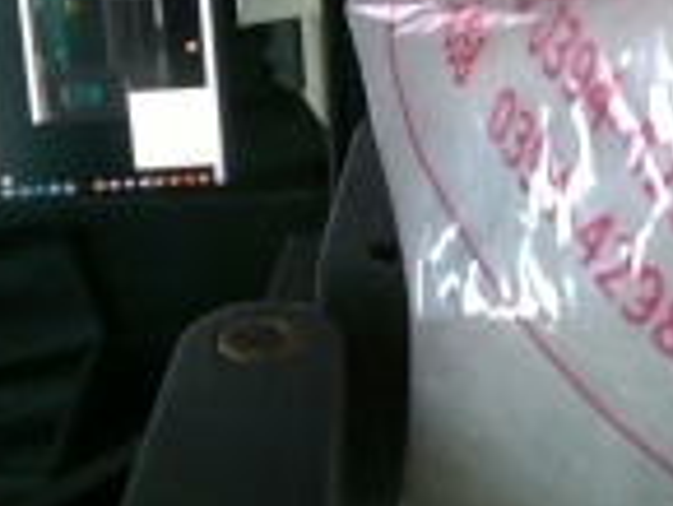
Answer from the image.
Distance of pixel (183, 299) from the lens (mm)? Approx. 2534 millimetres.
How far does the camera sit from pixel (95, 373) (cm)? Approx. 255.5 centimetres.
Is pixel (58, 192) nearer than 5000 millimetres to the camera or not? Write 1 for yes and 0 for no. 1
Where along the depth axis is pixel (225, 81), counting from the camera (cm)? Approx. 218.5 centimetres.
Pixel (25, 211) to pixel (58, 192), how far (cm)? Approx. 7.9 centimetres.
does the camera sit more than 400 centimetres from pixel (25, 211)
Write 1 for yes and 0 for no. 0
